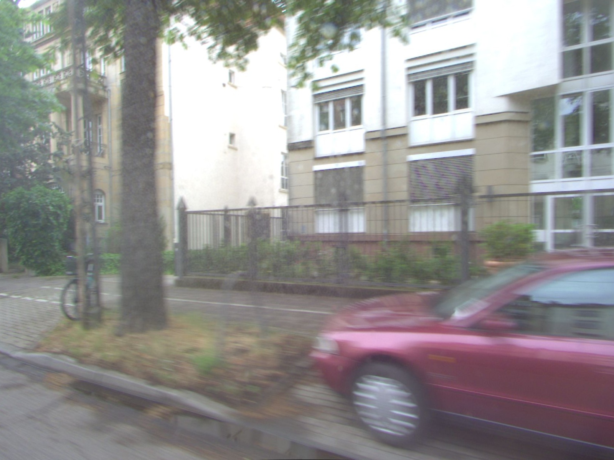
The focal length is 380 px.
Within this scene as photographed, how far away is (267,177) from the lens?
23489 mm

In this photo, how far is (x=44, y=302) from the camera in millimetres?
8736

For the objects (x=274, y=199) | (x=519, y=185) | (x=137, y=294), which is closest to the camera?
(x=137, y=294)

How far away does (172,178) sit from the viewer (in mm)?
19555

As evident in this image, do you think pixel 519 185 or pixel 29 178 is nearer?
pixel 519 185

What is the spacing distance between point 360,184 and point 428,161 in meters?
2.59

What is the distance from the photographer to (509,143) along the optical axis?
39.2ft

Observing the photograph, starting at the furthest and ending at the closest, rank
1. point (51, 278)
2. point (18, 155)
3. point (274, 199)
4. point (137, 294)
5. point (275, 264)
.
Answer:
1. point (274, 199)
2. point (18, 155)
3. point (51, 278)
4. point (275, 264)
5. point (137, 294)

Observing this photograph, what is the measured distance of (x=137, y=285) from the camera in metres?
5.09

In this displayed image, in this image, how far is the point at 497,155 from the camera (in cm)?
1206

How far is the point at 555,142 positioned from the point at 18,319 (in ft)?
51.1

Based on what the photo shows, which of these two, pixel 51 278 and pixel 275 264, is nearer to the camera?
pixel 275 264

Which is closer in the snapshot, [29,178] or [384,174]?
[384,174]

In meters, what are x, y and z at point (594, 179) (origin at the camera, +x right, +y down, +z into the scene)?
(8.57, -1.44, 11.37)

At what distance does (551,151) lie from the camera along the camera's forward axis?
468 inches

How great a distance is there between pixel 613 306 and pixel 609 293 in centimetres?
13

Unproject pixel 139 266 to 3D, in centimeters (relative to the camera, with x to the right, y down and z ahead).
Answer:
(-228, 49, 511)

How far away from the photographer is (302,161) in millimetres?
15468

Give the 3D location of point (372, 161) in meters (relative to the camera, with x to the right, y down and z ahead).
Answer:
(2.42, -2.43, 14.04)

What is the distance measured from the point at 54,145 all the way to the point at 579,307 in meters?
24.7

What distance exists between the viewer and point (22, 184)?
53.5 feet

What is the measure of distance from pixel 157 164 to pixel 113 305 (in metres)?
3.78

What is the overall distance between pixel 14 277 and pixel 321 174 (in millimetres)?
11949
